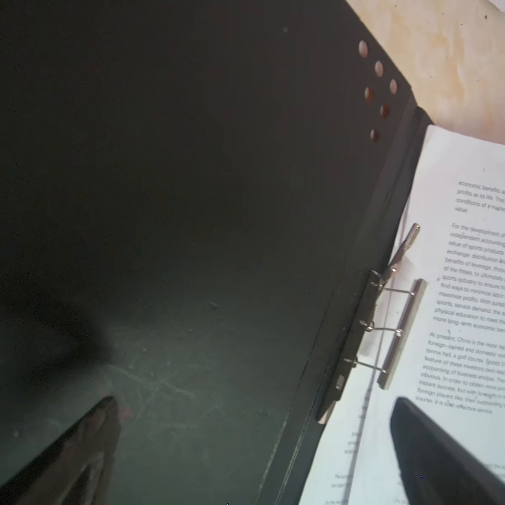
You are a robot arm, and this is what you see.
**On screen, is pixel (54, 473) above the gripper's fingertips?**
no

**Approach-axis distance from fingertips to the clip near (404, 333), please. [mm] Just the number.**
90

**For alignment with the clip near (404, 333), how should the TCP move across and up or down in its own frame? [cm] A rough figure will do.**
right: 11, then down: 5

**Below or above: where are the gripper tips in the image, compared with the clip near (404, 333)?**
below

